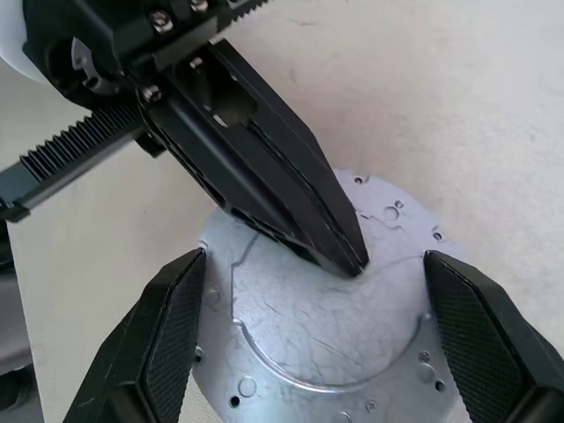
The surface at 489,295 vs the surface at 395,158: is the first one farther from the camera? Write 1 for yes and 0 for no. 0
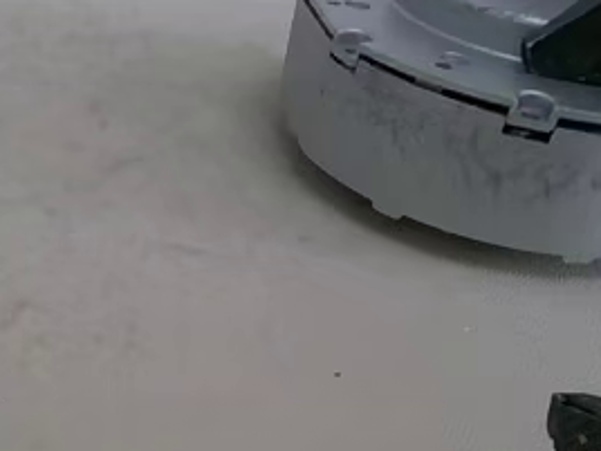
The surface at 348,243 vs the surface at 30,57: is the first one farther from the camera? Write 1 for yes and 0 for no. 0
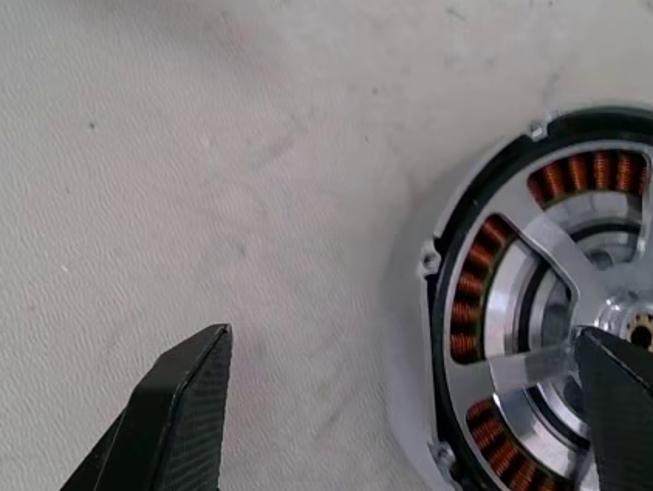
The surface at 632,37 vs the surface at 418,237: is the first one farther from the camera? Write 1 for yes and 0 for no. 1
